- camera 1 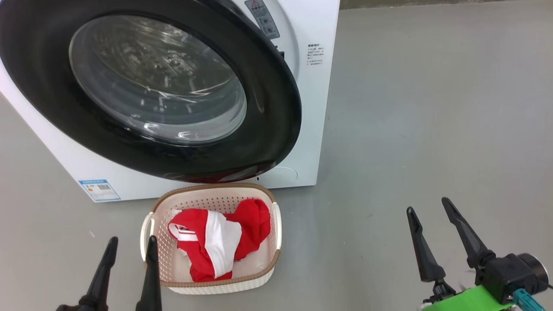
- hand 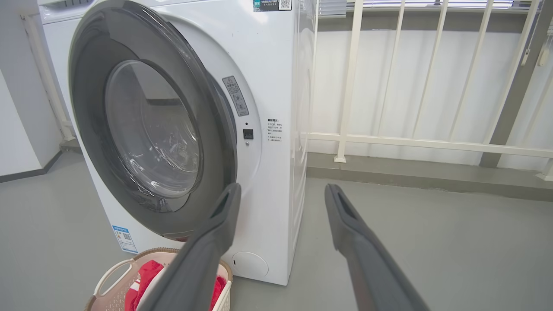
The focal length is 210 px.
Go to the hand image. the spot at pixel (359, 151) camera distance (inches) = 54.4
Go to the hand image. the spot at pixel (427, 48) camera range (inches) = 42.6
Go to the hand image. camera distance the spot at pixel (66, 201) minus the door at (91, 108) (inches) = 23.1
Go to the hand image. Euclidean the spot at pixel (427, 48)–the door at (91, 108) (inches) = 57.2
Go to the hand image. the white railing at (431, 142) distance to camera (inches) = 46.6
